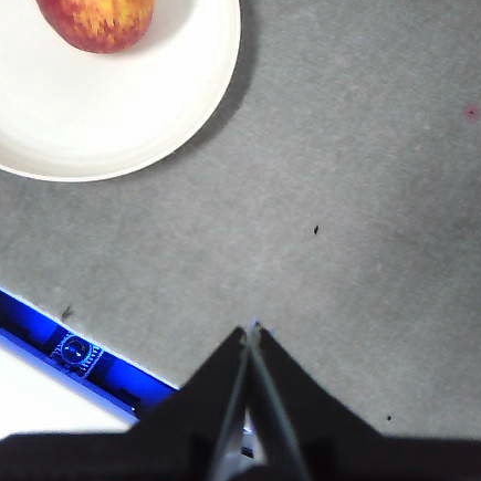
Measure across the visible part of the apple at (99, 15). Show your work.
Physical span ≈ 5.9 cm
Endpoints: (44, 15), (152, 15)
Apparent span = 152 - 44 = 108 px
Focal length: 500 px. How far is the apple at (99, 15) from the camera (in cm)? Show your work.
Distance = focal length · physical span / apparent span = 500 · 5.9 / 108 = 27.3 cm
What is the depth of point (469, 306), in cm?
32.4
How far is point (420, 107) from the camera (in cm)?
33.6
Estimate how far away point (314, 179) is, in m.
0.33
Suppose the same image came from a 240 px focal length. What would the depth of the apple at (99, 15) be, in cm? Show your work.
Distance = focal length · physical span / apparent span = 240 · 5.9 / 108 = 13.1 cm
